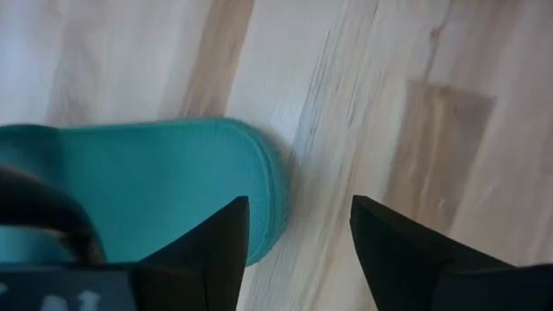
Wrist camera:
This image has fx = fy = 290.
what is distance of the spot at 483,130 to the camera 13.9 cm
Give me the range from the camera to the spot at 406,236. 7.0 cm
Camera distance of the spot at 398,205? 14.8 cm
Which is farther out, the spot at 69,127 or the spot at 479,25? The spot at 69,127
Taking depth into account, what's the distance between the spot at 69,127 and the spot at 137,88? 6.2 cm
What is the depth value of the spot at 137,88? 18.7 cm
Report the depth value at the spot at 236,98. 17.0 cm
